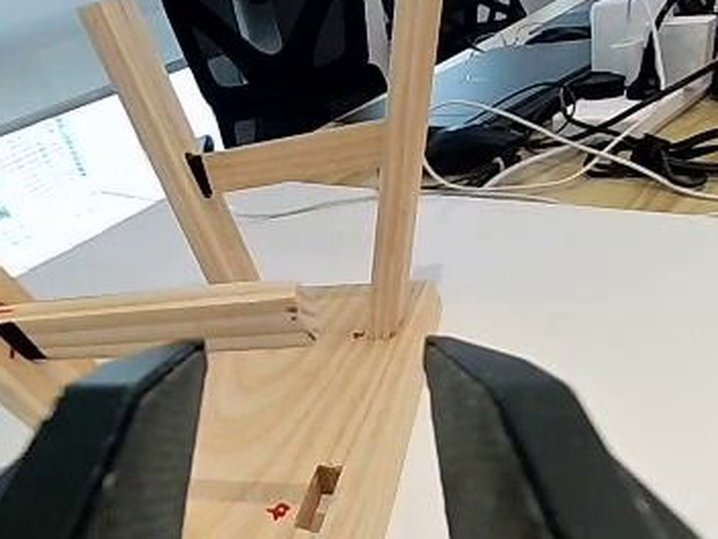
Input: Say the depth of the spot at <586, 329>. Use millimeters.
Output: The spot at <586, 329> sits about 375 mm away.
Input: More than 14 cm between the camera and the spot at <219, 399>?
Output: yes
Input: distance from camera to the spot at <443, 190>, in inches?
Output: Close to 23.3 in.
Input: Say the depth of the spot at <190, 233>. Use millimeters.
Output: It's about 355 mm away.
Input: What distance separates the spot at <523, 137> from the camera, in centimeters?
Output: Roughly 63.4 cm.
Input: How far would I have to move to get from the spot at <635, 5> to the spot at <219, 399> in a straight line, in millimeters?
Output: That's roughly 591 mm.
